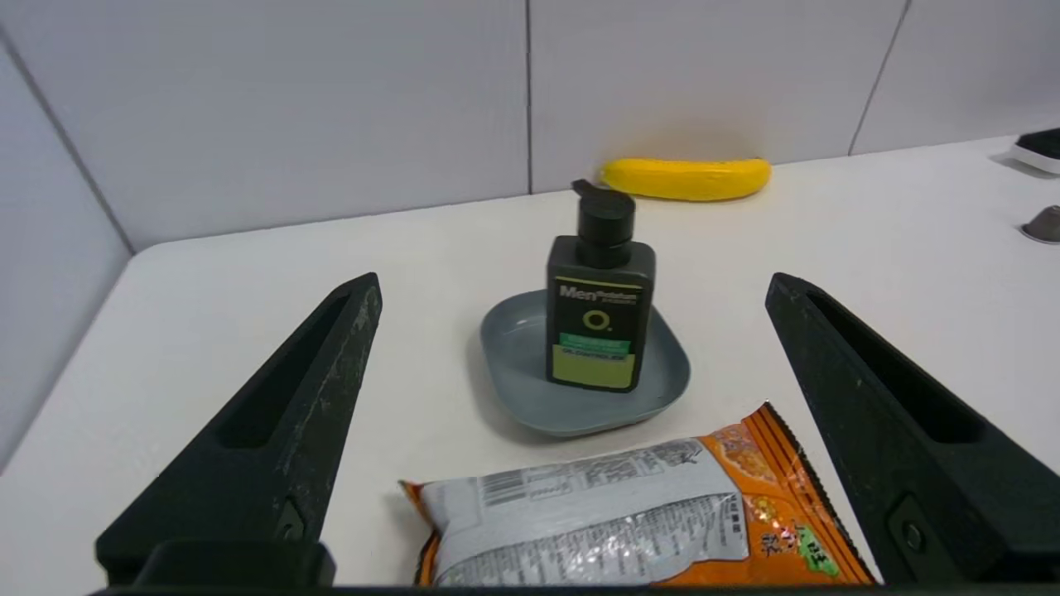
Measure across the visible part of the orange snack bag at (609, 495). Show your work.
Physical span ≈ 21.5 cm
Edges: (408, 496), (823, 494)
Apparent span = √((823 - 408)² + (496 - 494)²) = 415 px
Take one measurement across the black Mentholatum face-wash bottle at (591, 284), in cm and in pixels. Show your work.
Physical span ≈ 6.1 cm
Edges: (547, 280), (653, 291)
Apparent span = √((653 - 547)² + (291 - 280)²) = 107 px
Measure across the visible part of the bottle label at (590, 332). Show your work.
Physical span ≈ 5.2 cm
Edges: (550, 330), (635, 335)
Apparent span = √((635 - 550)² + (335 - 330)²) = 85 px
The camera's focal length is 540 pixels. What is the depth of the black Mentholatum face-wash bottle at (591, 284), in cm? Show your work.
Distance = focal length · physical span / apparent span = 540 · 6.1 / 107 = 30.8 cm
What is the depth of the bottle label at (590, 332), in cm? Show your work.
Distance = focal length · physical span / apparent span = 540 · 5.2 / 85 = 33.0 cm
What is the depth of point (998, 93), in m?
0.629
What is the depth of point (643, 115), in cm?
55.3
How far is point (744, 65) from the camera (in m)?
0.541
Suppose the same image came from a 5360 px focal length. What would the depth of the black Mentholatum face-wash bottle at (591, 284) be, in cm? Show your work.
Distance = focal length · physical span / apparent span = 5360 · 6.1 / 107 = 305.6 cm
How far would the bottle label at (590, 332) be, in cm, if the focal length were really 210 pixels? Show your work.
Distance = focal length · physical span / apparent span = 210 · 5.2 / 85 = 12.8 cm
